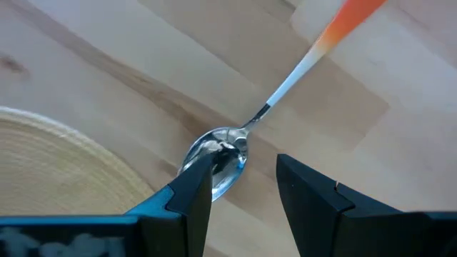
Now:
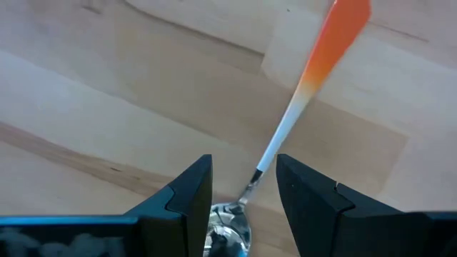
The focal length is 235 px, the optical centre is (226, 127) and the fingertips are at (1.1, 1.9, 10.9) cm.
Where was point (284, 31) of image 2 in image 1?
out of view
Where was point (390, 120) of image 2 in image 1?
[381, 89]
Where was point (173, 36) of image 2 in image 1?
out of view
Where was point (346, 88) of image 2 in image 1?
[354, 54]
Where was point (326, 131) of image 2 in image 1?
[327, 86]
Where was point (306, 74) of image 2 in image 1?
[325, 34]
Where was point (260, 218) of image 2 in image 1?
[258, 148]
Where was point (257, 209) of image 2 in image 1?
[257, 139]
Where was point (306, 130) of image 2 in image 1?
[312, 81]
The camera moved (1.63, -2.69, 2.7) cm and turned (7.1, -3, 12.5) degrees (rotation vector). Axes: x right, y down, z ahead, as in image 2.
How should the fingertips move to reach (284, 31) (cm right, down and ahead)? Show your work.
Match in image 1: out of view, so can't triangulate
Depth by eye ≈ 13.3 cm
Right of the camera = (x − centre x) × depth ÷ focal length = (284 − 226) × 13.3 ÷ 235 = 3.3 cm
Down from the camera = (y − centre y) × depth ÷ focal length = (31 − 127) × 13.3 ÷ 235 = -5.4 cm
Offset = (right, down, depth) − fingertips = (3.3, -5.4, 13.3) − (1.1, 1.9, 10.9) = (2.2, -7.3, 2.4) cm
Is that point where the fingertips would close? no
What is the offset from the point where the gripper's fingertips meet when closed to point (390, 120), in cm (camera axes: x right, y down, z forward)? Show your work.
Match in image 1: (381, 89)
Lens distortion: small
With the camera's turn undone = (381, 89) rotated by (-7.1, 3, -12.5) degrees = (387, 83)
Disparity in y = 83 − 120 = -37 px
Pixels from centre = 83 − 127 = -44 px
Depth = (focal length × move down − pixels from centre × move ahead) ÷ disparity = (235 × (-2.69) − (-44) × 2.7) ÷ (-37) = (-632.15 − (-118.8)) ÷ (-37) = -513.35 ÷ (-37) = 13.9 cm
Right of the camera ≈ 9.9 cm
Down from the camera ≈ -0.4 cm
Offset = (right, down, depth) − fingertips = (9.9, -0.4, 13.9) − (1.1, 1.9, 10.9) = (8.8, -2.3, 3.0) cm
Is that point where the fingertips would close? no
